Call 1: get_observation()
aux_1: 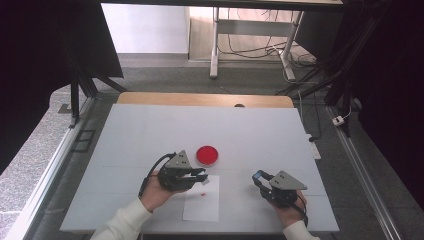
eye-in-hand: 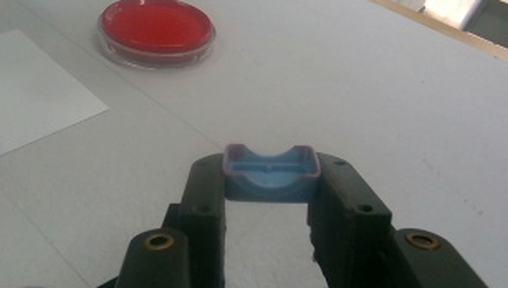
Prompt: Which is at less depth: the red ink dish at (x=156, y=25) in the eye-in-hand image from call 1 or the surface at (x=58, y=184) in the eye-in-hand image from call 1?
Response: The closer one is the surface at (x=58, y=184) in the eye-in-hand image from call 1.

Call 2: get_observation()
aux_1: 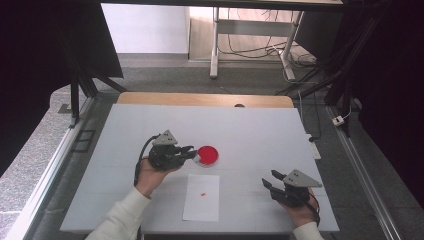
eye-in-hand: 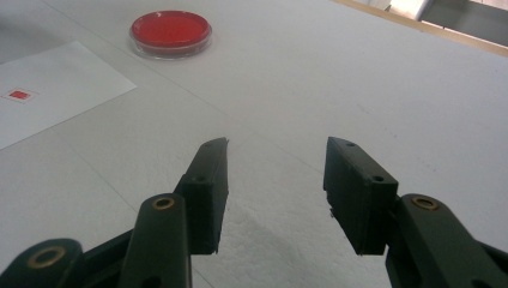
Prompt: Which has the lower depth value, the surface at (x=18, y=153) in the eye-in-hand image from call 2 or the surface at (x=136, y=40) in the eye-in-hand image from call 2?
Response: Pretty sure it's the surface at (x=18, y=153) in the eye-in-hand image from call 2.

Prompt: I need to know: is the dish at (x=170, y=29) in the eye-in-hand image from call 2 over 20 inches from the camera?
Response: no

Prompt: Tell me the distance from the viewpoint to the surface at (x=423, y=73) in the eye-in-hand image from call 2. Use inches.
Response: It's about 10.5 inches away.

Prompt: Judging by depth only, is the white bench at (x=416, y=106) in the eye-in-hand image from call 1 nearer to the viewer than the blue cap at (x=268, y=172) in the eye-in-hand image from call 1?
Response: no

